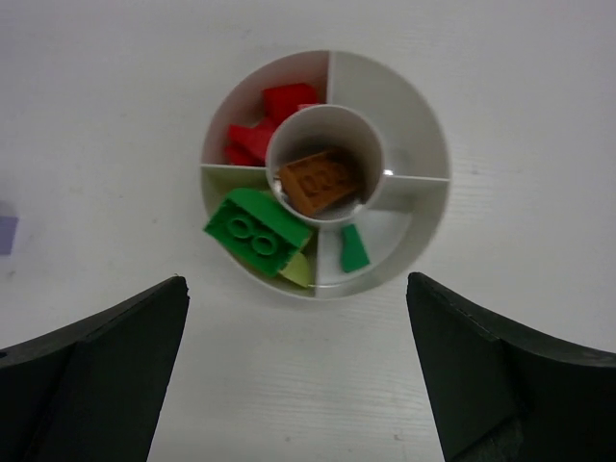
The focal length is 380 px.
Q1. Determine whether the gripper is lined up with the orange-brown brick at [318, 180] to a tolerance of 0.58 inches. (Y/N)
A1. N

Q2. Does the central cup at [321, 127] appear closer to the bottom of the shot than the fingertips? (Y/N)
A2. N

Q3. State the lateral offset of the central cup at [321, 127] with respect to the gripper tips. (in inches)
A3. right: 0.5 inches

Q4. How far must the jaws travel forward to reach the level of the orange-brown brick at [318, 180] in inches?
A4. around 3.7 inches

